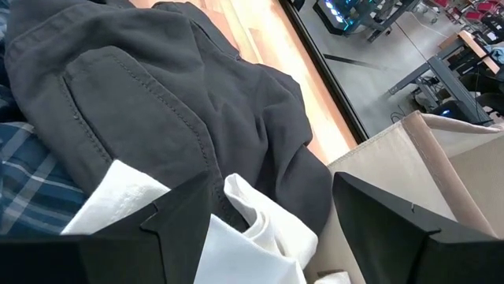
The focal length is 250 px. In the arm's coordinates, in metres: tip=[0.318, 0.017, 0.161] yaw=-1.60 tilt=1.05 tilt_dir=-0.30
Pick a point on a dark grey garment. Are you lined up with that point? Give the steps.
Dark grey garment: pixel (158, 102)
Spot straight below the gripper: (242, 212)
Error right in the picture ≈ -0.056 m
Error up in the picture ≈ 0.057 m
Picture right, in the arm's axes = (cos(yaw), sin(yaw)) = (cos(-1.60), sin(-1.60)) = (-0.029, -1.000)
Picture up, in the arm's axes = (-sin(yaw), cos(yaw)) = (1.000, -0.029)
Move = error right × picture right + error up × picture up = -0.056 × (-0.029, -1.000) + 0.057 × (1.000, -0.029) = (0.059, 0.054) m
New position = tip + move = (0.318, 0.017) + (0.059, 0.054) = (0.377, 0.071) m
Length of the move = √(0.059² + 0.054²) = 0.080 m
Lined up (within 0.02 m)? 0.080 ≥ 0.02, so no
